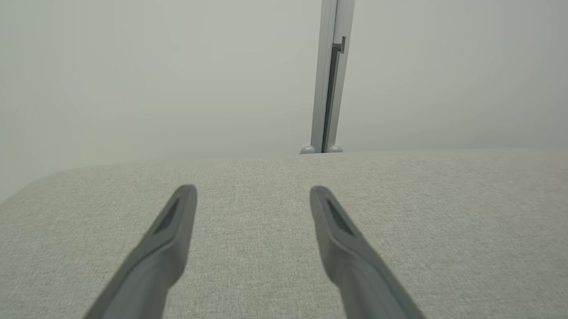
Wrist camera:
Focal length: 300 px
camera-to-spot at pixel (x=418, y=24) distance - 681 millimetres
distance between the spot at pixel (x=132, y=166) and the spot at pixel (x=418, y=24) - 658 millimetres
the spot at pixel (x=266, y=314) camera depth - 213 millimetres
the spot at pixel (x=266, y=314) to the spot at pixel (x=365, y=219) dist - 146 millimetres
